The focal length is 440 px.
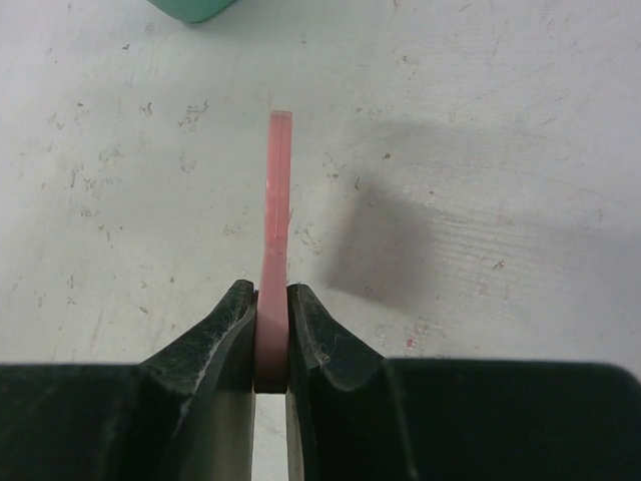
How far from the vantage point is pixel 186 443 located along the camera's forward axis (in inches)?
1.92

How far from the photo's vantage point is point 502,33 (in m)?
0.298

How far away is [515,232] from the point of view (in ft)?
0.907

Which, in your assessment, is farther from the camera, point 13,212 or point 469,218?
point 13,212

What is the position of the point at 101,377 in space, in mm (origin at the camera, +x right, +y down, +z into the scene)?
(-16, 10, 31)

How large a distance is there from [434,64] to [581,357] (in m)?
0.209

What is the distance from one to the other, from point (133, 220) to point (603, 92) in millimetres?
394

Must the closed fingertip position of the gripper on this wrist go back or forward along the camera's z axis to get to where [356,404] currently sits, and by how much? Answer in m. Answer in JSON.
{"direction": "back", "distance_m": 0.105}

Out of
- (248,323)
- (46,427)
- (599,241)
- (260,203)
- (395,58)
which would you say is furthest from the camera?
(260,203)

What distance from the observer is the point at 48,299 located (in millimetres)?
471

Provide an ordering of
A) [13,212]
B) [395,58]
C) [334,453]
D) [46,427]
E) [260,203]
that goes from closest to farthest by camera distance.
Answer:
[46,427]
[334,453]
[395,58]
[260,203]
[13,212]

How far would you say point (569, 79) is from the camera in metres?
0.277

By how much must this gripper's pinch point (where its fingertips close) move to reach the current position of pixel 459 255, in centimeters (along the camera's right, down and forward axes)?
(10.6, -0.9, 14.0)

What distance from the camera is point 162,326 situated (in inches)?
15.30

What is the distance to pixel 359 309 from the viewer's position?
1.022 feet

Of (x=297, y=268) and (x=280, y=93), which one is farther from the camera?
(x=280, y=93)

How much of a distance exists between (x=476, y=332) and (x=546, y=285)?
48 mm

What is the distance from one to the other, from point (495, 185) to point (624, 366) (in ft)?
0.395

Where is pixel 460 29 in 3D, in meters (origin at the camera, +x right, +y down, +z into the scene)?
(0.096, -0.147, 0.310)

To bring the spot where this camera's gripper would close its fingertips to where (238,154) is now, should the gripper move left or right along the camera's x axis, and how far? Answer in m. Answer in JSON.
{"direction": "left", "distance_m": 0.055}

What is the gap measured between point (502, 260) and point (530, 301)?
2.8 cm

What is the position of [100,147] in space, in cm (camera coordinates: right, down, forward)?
(-24.9, -10.5, 46.8)

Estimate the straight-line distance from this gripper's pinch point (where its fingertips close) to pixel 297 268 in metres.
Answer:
0.188

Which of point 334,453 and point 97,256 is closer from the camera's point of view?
point 334,453

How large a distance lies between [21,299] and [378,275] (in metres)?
0.447

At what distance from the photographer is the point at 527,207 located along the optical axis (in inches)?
10.86

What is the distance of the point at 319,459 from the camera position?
0.199 ft
